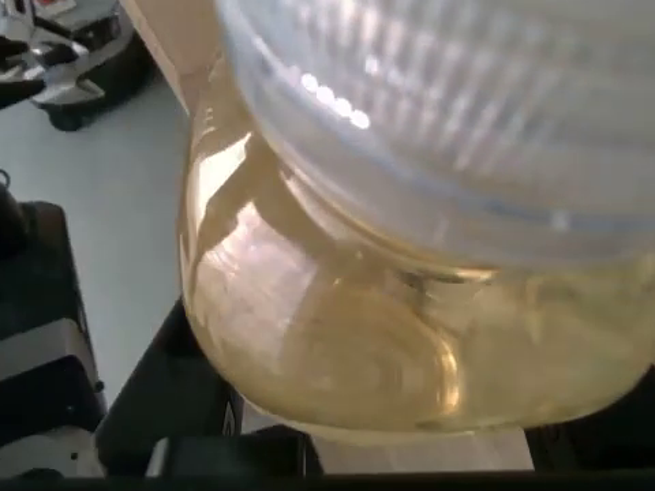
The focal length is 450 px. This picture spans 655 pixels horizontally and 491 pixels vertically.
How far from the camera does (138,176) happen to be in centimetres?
189.3

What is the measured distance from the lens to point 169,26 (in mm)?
714

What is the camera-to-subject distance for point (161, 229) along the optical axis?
5.614 feet

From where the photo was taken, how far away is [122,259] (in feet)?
5.567

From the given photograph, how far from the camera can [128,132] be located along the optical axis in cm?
205.4

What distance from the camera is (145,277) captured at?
162.2cm

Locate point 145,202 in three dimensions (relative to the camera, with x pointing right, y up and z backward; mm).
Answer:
(-739, 175, -1809)

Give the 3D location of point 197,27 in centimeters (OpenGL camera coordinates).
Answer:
(-21.4, 35.8, -73.0)

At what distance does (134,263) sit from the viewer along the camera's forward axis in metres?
1.671

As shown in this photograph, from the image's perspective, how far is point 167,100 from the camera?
207.7 cm

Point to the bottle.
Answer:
(437, 328)
